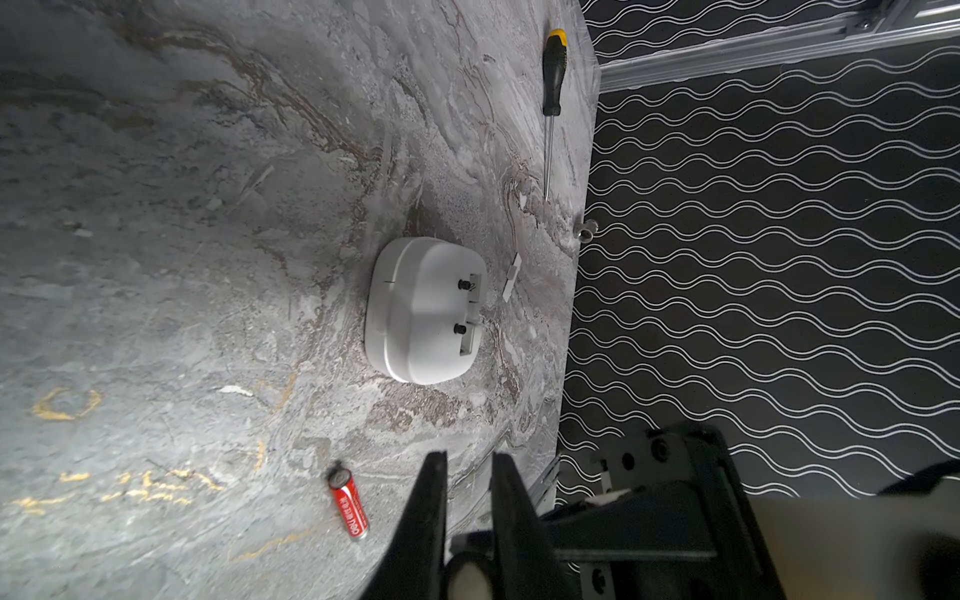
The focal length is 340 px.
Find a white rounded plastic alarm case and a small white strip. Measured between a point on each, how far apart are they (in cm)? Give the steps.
White rounded plastic alarm case: pixel (424, 311), depth ≈ 20.2 cm
Small white strip: pixel (511, 275), depth ≈ 38.9 cm
Difference in the image plane ≈ 7.8 cm
Depth difference = 38.9 - 20.2 = 18.7 cm
Total distance = √(difference in the image plane² + depth difference²) = √(7.8² + 18.7²) = 20.3 cm
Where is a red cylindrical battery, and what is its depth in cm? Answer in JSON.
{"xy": [348, 506], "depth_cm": 20.9}
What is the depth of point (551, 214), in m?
0.490
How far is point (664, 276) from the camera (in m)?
0.627
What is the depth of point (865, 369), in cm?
48.9
